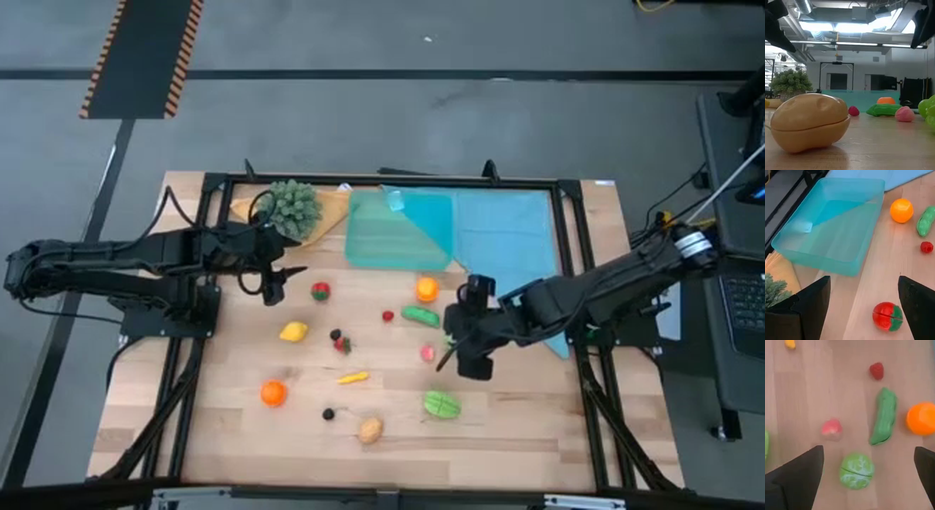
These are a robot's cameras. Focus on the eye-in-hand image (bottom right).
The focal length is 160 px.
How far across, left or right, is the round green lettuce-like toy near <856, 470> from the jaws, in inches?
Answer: left 0.4 inches
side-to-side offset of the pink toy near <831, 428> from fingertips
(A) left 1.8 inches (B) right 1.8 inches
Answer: A
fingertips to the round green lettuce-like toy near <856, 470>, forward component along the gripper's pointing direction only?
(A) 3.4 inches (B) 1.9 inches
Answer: A
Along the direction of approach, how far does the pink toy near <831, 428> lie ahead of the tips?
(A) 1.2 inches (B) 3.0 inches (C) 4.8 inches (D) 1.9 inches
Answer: C
